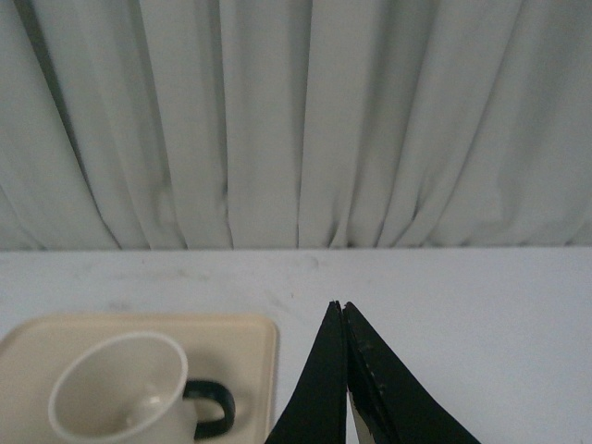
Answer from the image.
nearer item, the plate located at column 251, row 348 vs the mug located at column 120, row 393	the mug
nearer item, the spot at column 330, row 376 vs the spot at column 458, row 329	the spot at column 330, row 376
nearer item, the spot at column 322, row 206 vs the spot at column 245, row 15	the spot at column 245, row 15
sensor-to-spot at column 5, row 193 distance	20 in
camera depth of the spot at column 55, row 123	18 in
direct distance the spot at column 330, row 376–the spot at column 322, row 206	18 in
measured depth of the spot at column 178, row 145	18 in
